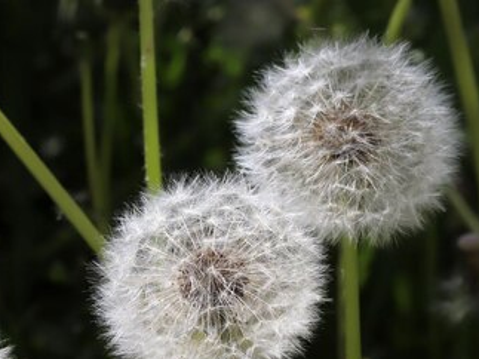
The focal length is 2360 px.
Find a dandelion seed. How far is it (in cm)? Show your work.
Pixel: (208, 284)
Edge pixels: (95, 298), (321, 266)
Size in the image = sqrt((321 - 95)^2 + (298 - 266)^2) = 228 px
Real size: about 4.5 cm
Depth = focal length * real size / size in the image = 2360 * 4.5 / 228 = 46.6 cm
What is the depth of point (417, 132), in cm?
47.9
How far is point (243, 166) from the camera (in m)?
0.488
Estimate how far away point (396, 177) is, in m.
0.477
